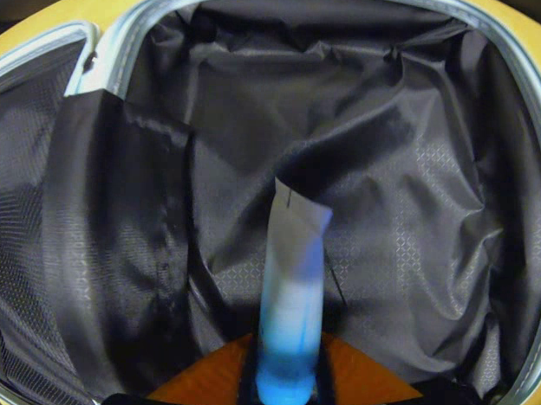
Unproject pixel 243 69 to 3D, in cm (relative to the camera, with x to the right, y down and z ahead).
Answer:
(-1.9, -10.0, 16.2)

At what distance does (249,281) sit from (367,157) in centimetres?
10.6

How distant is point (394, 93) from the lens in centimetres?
15.3

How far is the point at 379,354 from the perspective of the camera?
0.142 m

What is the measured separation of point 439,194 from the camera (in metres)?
0.152

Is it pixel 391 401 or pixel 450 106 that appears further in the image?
pixel 450 106

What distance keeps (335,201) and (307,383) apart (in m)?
0.111

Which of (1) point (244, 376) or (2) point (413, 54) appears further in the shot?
(2) point (413, 54)

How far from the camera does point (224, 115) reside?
0.159 metres

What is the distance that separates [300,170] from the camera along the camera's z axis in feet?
0.500

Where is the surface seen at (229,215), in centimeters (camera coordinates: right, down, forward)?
(-2.3, 0.8, 15.1)

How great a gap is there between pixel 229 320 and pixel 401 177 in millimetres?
142

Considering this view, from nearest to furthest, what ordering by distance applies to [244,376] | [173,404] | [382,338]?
[173,404]
[244,376]
[382,338]

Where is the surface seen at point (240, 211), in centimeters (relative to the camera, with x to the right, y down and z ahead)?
(-1.7, 0.6, 15.1)

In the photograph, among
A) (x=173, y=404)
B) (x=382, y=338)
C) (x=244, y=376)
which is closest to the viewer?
(x=173, y=404)

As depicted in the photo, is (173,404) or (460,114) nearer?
(173,404)

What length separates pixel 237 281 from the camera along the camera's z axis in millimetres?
149

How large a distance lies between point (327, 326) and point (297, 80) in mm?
175

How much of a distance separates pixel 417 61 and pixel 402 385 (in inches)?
8.52

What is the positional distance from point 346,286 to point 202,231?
0.302ft

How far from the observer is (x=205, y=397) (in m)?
0.070

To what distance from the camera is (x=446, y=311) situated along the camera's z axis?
146 mm

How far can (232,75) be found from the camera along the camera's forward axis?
16.2 centimetres
